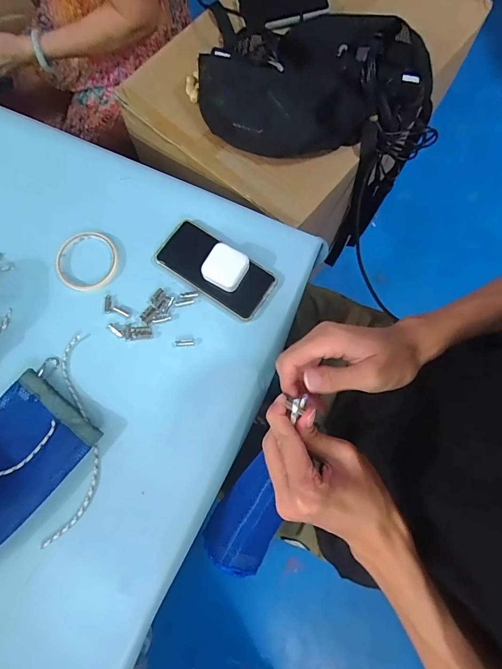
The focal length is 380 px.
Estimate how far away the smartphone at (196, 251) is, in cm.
52.7
